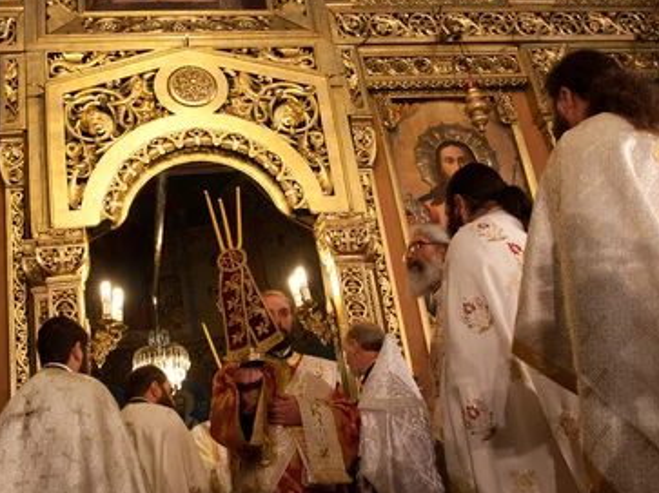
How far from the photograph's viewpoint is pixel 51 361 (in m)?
3.95

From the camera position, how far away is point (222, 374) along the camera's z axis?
4.09 meters

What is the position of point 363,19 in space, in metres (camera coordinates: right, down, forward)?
(0.28, -1.88, 7.07)

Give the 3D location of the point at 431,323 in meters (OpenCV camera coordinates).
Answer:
(0.69, 0.53, 5.89)

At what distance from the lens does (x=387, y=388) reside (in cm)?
416

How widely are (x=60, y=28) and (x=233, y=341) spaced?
3536mm

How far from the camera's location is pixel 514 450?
304cm

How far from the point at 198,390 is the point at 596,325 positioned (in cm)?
544

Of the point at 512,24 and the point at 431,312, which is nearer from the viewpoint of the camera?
the point at 431,312

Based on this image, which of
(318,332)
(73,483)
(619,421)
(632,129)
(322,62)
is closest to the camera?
(619,421)

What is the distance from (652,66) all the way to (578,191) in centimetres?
560

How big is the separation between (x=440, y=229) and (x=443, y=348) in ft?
3.84

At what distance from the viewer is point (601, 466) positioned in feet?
6.96

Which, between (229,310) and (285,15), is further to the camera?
(285,15)

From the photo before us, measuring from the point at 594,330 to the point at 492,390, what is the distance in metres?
0.95

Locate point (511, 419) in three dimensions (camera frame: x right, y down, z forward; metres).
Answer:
(0.65, 0.62, 3.08)

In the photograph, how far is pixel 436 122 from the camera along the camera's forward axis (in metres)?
6.83

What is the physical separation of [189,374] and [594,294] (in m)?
5.52

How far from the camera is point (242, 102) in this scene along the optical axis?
6412 millimetres

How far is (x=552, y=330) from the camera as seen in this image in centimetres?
238

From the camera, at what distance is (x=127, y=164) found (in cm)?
599

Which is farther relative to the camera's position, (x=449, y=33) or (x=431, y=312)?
(x=449, y=33)

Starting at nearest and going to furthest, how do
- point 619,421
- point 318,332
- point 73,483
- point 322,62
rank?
point 619,421, point 73,483, point 318,332, point 322,62
